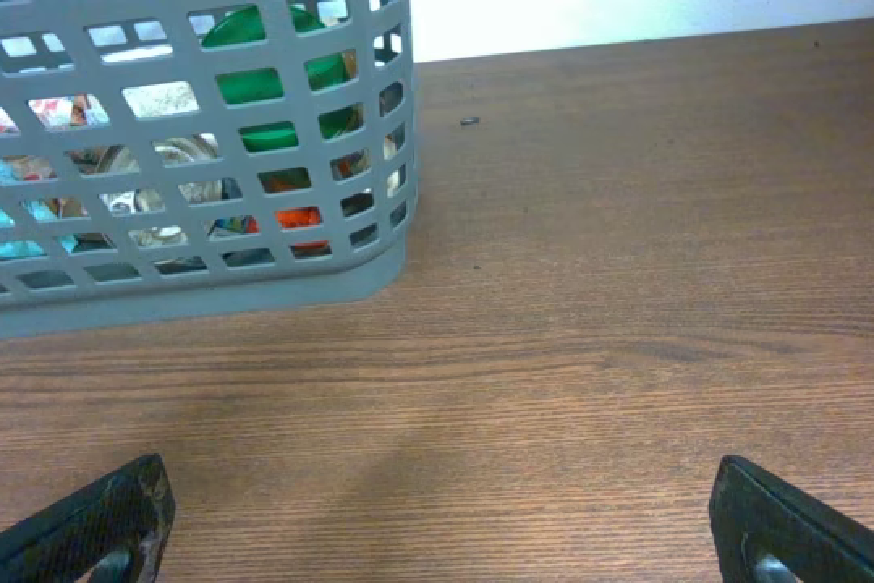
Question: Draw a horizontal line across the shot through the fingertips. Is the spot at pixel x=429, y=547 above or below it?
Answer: below

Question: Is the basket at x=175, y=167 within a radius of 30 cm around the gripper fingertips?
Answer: yes

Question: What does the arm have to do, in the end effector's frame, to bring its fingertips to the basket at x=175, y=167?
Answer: left by 12.0 cm, up by 2.5 cm and forward by 15.8 cm

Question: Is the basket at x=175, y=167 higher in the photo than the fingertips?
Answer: yes

